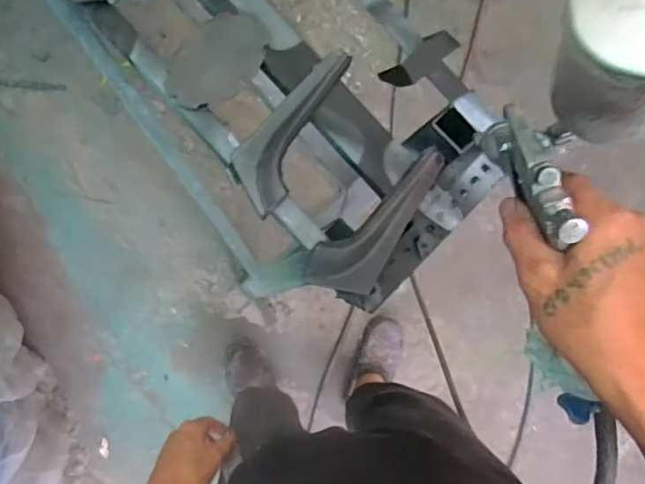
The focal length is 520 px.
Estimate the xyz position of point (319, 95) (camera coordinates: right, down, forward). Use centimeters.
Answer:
(-0.7, -16.3, 59.7)

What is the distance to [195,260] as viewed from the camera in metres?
1.25

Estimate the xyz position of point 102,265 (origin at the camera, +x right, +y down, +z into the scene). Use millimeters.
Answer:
(-543, 57, 1214)

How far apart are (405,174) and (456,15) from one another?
95.4 cm

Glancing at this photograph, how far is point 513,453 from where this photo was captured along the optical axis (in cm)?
142.5

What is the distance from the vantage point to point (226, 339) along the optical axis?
1.26 meters

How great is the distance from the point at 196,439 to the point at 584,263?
0.44m

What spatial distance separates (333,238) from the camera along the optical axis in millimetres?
600

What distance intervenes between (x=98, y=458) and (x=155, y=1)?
1051 millimetres

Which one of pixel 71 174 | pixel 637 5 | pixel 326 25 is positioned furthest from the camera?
pixel 326 25

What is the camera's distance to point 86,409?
1.18m

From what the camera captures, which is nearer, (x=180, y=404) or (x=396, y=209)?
(x=396, y=209)

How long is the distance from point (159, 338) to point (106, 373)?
0.16 meters

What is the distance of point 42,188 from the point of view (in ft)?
3.87

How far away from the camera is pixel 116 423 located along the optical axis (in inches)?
47.08

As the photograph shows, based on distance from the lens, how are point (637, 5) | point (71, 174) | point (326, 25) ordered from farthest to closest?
point (326, 25) > point (71, 174) > point (637, 5)

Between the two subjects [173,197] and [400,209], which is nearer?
[400,209]

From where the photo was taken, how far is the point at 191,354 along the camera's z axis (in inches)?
49.12

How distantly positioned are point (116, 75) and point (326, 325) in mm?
767

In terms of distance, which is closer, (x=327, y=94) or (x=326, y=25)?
(x=327, y=94)

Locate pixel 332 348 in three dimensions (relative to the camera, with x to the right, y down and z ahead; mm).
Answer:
(19, 265, 1294)

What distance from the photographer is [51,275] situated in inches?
46.46

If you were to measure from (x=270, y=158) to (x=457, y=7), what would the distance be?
1.06m
